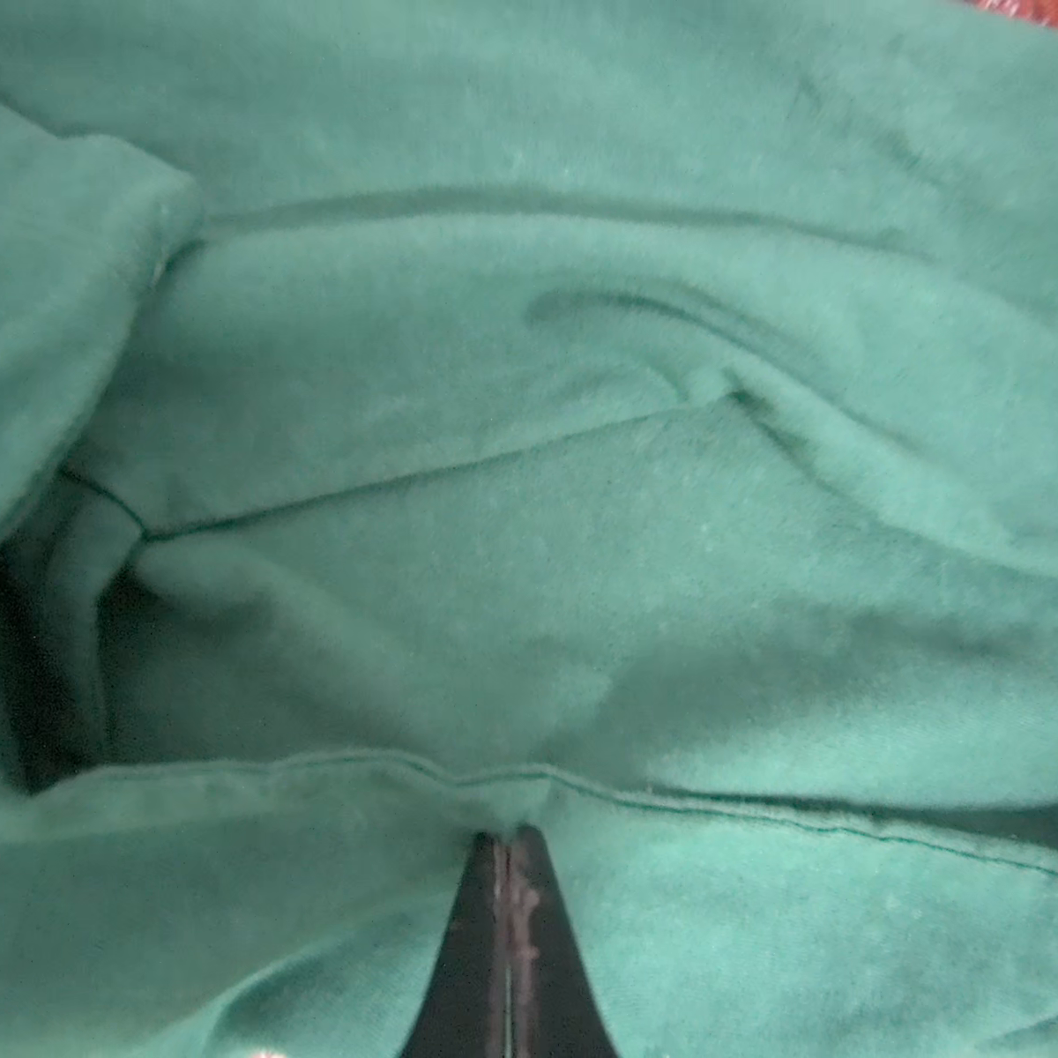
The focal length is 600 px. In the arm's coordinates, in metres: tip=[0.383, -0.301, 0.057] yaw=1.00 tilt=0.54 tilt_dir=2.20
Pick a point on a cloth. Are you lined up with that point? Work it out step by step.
Cloth: pixel (362, 431)
Spot straight below the gripper: (476, 801)
Error right in the image ≈ -0.023 m
Error up in the image ≈ 0.069 m
Image right, in the arm's axes = (cos(yaw), sin(yaw)) = (cos(1.00), sin(1.00)) = (0.540, 0.841)
Image up, in the arm's axes = (-sin(yaw), cos(yaw)) = (-0.841, 0.540)
Move = error right · image right + error up · image up = -0.023 · (0.540, 0.841) + 0.069 · (-0.841, 0.540) = (-0.070, 0.018) m
Goal = tip + move = (0.383, -0.301) + (-0.070, 0.018) = (0.313, -0.283) m
Length of the move = √((-0.070)² + 0.018²) = 0.072 m
Lined up (within 0.02 m)? 0.072 ≥ 0.02, so no
